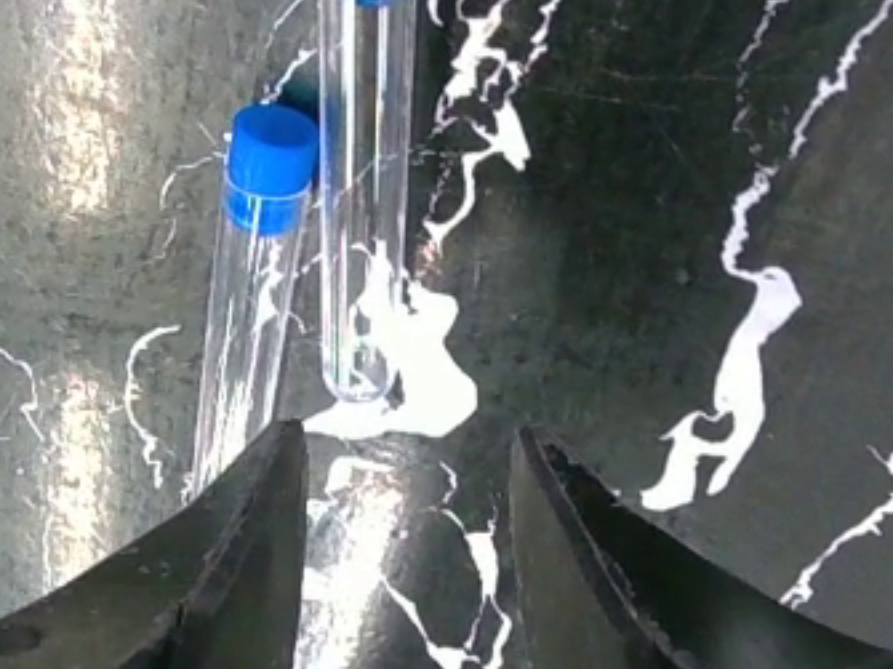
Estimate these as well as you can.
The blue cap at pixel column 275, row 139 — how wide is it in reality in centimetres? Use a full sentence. The real width of the blue cap at pixel column 275, row 139 is roughly 1.2 cm.
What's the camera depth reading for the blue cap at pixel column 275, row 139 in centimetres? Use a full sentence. The distance between the camera and the blue cap at pixel column 275, row 139 comes out to 14.6 cm.
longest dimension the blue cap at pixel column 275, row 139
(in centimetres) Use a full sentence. At full length, the blue cap at pixel column 275, row 139 measures close to 1.9 cm.
